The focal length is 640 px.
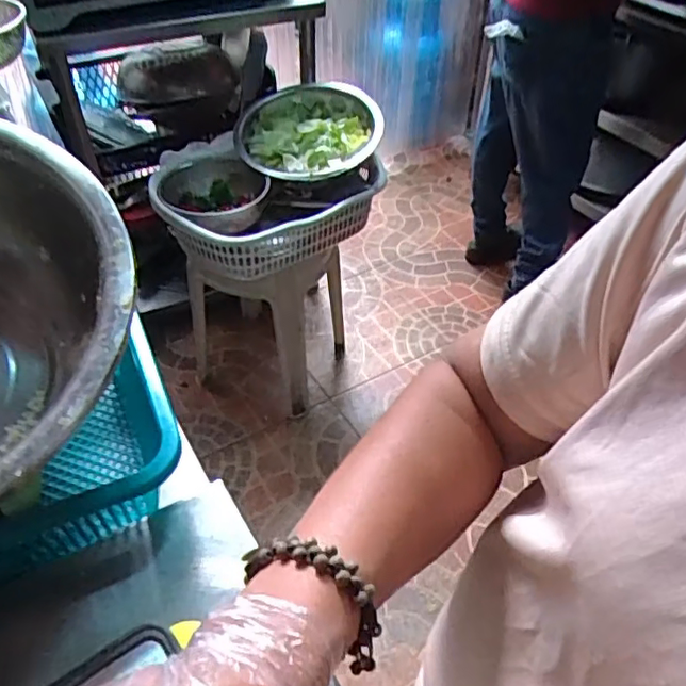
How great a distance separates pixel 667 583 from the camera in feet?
0.590

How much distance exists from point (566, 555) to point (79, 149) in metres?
1.503

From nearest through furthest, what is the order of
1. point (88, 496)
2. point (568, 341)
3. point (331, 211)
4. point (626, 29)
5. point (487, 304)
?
1. point (568, 341)
2. point (88, 496)
3. point (331, 211)
4. point (626, 29)
5. point (487, 304)

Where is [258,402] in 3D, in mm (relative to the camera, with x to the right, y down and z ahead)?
(-214, 149, 1625)

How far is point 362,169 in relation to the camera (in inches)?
52.36

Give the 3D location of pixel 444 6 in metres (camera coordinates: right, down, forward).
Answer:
(0.348, -1.150, 2.205)

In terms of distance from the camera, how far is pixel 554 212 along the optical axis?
179.9 cm

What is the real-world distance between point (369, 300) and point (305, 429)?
49.1cm

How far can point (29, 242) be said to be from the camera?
20.01 inches

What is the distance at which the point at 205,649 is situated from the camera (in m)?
0.214

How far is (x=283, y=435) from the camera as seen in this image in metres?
1.563

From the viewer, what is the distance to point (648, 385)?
0.208 metres

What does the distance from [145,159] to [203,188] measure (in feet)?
1.277

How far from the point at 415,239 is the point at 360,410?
0.728 m

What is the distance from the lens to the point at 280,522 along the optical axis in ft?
4.590

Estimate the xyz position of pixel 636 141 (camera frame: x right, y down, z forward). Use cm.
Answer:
(88.4, -60.8, 194.2)

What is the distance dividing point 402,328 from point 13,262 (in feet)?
4.461

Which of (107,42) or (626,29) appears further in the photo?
(626,29)

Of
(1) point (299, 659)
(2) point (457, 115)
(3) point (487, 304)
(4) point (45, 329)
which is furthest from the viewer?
(2) point (457, 115)

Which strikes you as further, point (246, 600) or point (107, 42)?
point (107, 42)

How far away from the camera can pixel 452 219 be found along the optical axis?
7.193ft

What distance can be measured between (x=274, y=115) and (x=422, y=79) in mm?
1207

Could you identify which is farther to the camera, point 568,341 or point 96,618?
point 96,618
